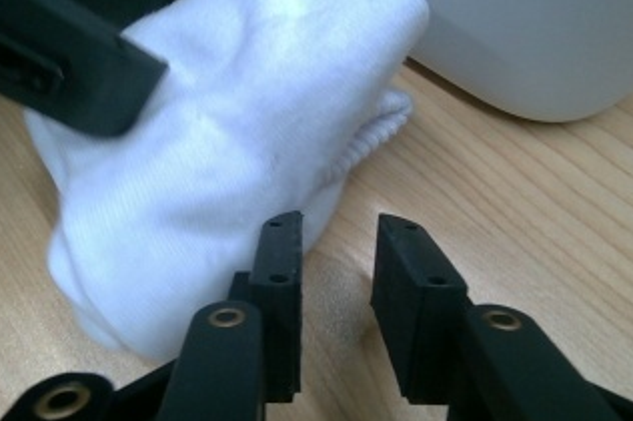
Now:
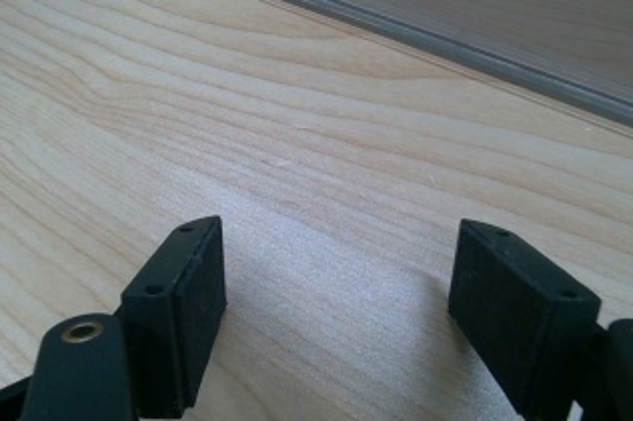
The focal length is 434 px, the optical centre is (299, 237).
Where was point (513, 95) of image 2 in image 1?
out of view
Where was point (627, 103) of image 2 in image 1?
out of view
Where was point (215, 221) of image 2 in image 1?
on the gripper
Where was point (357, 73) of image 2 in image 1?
out of view
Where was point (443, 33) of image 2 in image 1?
out of view
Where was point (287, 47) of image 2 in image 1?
out of view
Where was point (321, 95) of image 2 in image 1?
out of view
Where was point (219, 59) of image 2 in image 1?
out of view
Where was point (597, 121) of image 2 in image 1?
out of view
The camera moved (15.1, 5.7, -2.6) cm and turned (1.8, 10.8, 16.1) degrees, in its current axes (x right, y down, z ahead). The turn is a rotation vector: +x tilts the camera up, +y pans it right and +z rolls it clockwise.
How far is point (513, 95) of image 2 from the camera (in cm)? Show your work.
Same point in image 1: out of view, so can't triangulate
Estimated depth ≈ 14.2 cm
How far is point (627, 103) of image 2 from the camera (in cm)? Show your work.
Same point in image 1: out of view, so can't triangulate
Estimated depth ≈ 14.0 cm
